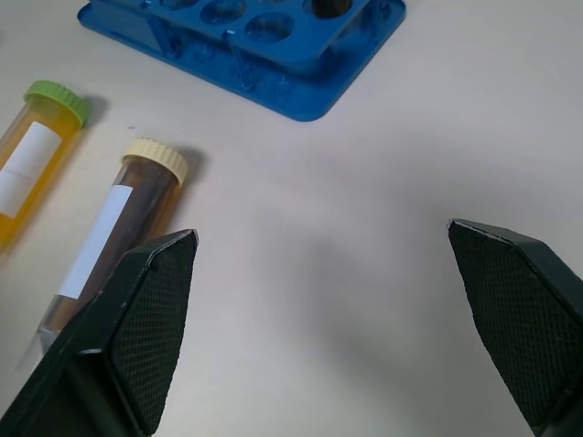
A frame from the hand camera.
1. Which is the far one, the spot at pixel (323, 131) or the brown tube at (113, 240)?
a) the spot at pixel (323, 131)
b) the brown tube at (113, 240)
a) the spot at pixel (323, 131)
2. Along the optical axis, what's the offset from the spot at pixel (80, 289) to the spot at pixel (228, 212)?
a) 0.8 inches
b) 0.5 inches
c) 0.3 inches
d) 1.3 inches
d) 1.3 inches
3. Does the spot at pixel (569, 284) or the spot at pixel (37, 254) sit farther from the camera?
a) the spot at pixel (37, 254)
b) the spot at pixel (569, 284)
a) the spot at pixel (37, 254)
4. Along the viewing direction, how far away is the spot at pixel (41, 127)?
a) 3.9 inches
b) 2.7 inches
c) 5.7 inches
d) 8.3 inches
d) 8.3 inches
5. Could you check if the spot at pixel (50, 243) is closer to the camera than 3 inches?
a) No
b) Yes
a) No
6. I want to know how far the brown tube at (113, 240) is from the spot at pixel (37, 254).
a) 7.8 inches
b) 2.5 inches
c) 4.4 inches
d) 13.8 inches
b) 2.5 inches
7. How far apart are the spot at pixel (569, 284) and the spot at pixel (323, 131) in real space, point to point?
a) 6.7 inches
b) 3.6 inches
a) 6.7 inches
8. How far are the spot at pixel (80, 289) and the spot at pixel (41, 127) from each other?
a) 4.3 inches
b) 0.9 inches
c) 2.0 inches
a) 4.3 inches
